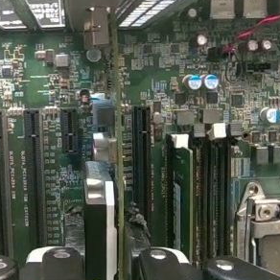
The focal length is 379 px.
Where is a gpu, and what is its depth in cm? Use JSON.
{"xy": [99, 219], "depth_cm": 14.2}
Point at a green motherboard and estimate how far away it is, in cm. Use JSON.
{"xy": [48, 96], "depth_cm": 21.6}
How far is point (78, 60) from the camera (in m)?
0.215
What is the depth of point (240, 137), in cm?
22.2
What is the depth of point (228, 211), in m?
0.222
